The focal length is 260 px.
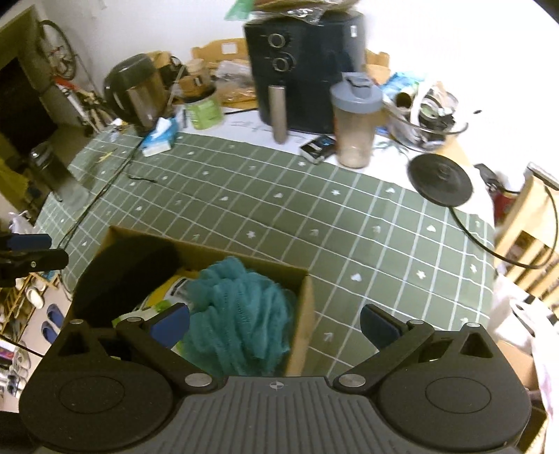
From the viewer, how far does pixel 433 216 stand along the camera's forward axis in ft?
1.33

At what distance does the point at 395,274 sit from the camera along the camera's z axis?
1.188 ft

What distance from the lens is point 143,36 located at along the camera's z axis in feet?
2.98

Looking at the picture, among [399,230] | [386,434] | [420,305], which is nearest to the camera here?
[386,434]

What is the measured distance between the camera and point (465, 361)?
5.7 centimetres

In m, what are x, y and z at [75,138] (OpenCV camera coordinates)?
(-2.471, -1.277, 2.327)

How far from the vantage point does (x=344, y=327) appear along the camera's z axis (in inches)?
13.16

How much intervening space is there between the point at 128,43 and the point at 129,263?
1.54 meters

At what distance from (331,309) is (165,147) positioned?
0.57 metres

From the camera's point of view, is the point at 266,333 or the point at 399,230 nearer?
the point at 266,333

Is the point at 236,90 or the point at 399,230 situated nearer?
the point at 399,230

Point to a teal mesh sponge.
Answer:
(238, 314)

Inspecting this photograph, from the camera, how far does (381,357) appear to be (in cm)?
7.0

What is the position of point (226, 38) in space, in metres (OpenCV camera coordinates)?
(-0.192, -0.786, 0.777)

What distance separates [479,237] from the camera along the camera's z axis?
36.4 centimetres

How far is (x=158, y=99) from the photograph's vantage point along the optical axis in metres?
0.65

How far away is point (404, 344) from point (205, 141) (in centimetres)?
65.2
